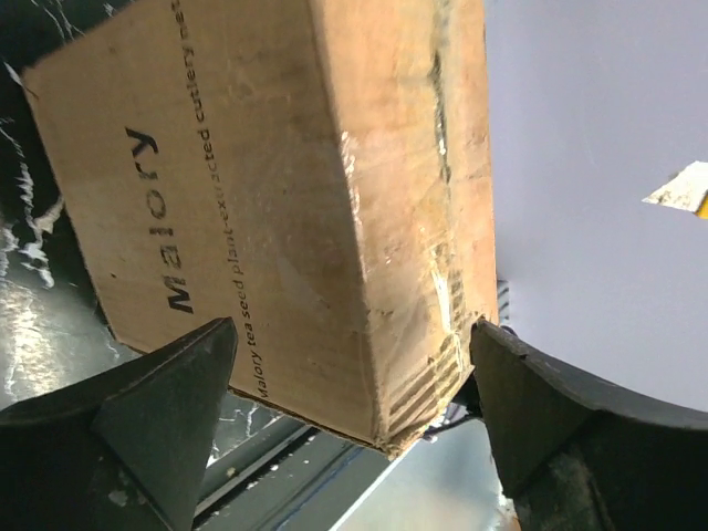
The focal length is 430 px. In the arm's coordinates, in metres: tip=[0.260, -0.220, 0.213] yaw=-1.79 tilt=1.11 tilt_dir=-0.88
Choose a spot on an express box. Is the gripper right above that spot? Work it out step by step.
Express box: at (277, 210)
Spot straight below the gripper: (350, 325)
Offset right in the image ≈ -0.021 m
Offset up in the image ≈ 0.039 m
Image right, in the arm's axes = (cos(yaw), sin(yaw)) = (cos(-1.79), sin(-1.79)) = (-0.217, -0.976)
Image up, in the arm's axes = (-sin(yaw), cos(yaw)) = (0.976, -0.217)
Move = offset right · image right + offset up · image up = -0.021 · (-0.217, -0.976) + 0.039 · (0.976, -0.217) = (0.043, 0.012) m
Target = tip + move = (0.260, -0.220) + (0.043, 0.012) = (0.303, -0.208) m
Distance to move = √(0.043² + 0.012²) = 0.045 m
Lined up (within 0.02 m)? 0.045 ≥ 0.02, so no
